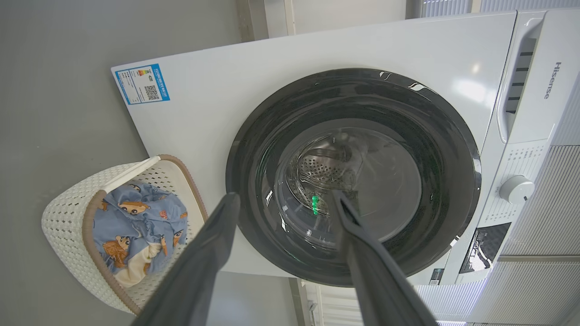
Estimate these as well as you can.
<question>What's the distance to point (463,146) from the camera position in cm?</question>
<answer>32.1 centimetres</answer>
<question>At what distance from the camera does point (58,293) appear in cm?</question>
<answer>32.2 centimetres</answer>
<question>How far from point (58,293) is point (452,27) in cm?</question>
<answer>68.8 centimetres</answer>
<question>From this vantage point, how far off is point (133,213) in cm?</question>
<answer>37.6 centimetres</answer>
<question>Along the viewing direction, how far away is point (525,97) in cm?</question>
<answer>30.9 centimetres</answer>
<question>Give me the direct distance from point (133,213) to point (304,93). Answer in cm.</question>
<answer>34.9 centimetres</answer>
